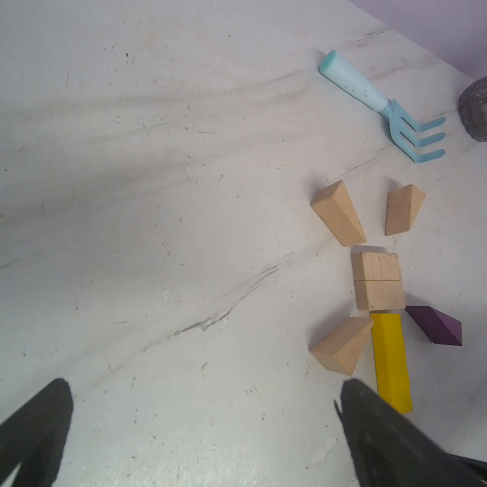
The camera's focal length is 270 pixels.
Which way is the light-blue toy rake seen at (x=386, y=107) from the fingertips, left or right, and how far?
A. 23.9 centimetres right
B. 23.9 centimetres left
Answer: A.
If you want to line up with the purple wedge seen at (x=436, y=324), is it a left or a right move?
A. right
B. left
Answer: A.
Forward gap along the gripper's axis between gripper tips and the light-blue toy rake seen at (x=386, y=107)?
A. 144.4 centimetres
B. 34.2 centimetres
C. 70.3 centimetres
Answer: B.
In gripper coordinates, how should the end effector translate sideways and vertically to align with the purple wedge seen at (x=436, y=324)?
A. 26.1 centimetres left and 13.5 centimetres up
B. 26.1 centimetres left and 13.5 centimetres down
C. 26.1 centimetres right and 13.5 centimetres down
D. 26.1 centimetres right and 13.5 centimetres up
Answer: C.
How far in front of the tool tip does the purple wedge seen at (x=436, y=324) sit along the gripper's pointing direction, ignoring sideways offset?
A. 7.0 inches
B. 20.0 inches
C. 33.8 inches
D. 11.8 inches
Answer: A.
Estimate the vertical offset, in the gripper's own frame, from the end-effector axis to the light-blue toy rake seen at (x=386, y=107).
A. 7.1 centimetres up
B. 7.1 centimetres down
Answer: A.
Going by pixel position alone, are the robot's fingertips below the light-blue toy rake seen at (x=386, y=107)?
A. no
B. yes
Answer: B.
